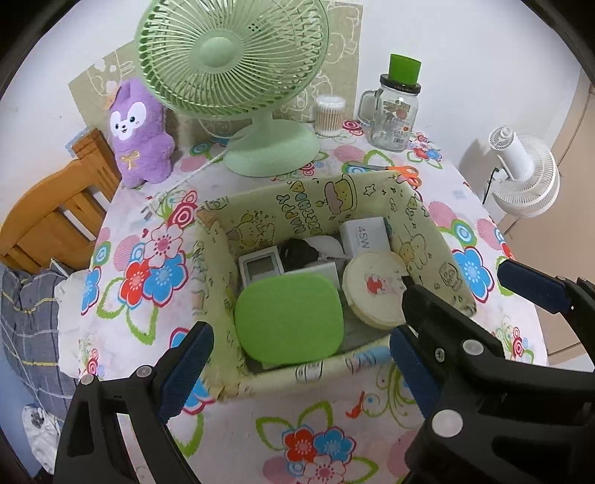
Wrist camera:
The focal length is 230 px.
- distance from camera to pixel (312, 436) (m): 0.172
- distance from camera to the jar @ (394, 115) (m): 0.307
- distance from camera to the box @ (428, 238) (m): 0.173
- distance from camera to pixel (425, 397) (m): 0.060
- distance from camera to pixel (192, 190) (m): 0.336
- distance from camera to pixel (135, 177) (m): 0.330
